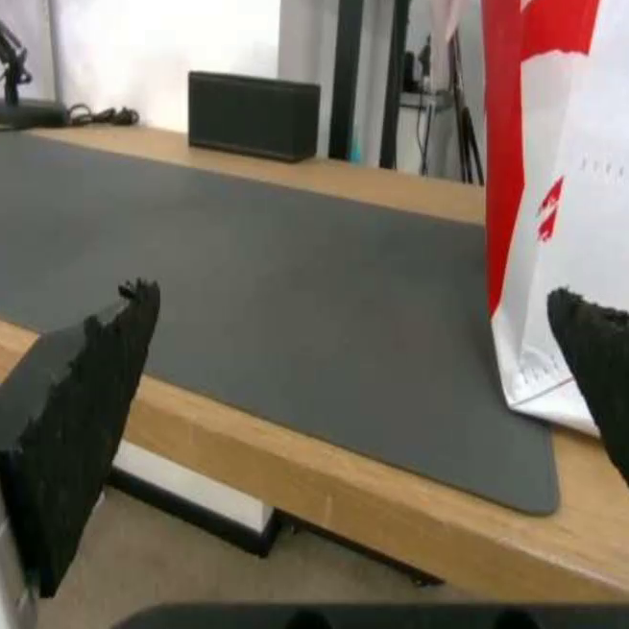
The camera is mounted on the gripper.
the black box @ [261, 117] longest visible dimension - 0.224 metres
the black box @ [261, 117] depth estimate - 0.775 metres
